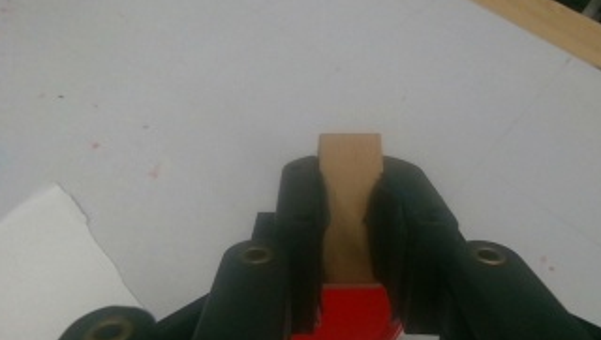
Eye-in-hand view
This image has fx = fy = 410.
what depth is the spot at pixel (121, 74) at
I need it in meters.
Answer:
roughly 0.289 meters
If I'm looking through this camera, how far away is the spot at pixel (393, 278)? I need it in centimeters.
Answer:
roughly 8.2 centimeters
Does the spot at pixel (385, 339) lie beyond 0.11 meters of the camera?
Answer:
yes
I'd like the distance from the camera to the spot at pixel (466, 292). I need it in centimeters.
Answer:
roughly 6.3 centimeters
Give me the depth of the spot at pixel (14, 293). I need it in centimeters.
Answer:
roughly 20.2 centimeters
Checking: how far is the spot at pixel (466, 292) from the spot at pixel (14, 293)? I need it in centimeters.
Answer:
roughly 22.1 centimeters
